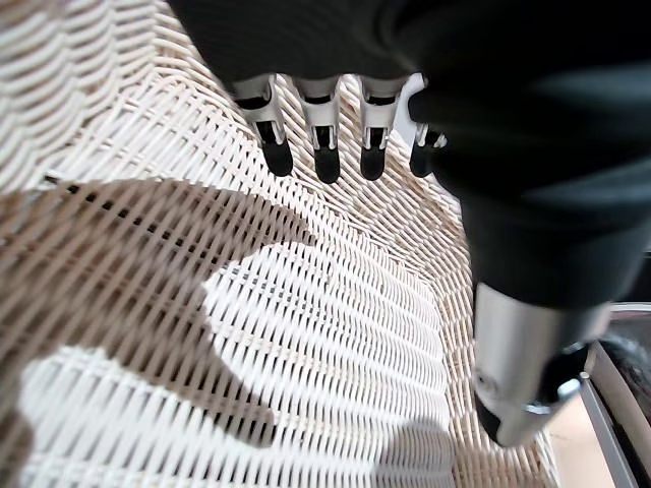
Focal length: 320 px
Of pixel [33, 376] and pixel [163, 101], which has the smaller depth? Pretty sure it's pixel [33, 376].
what's the real distance pixel [438, 413] to pixel [22, 144] I'd say 26.4 centimeters.
Range to pixel [253, 258]? 16.6 centimeters.
How far into the scene is pixel [288, 80], counting from the camera? I'd say 17.4 centimeters.
Which of the two, pixel [22, 144] or pixel [438, 413], is further from the camera? Pixel [438, 413] is the farther one.
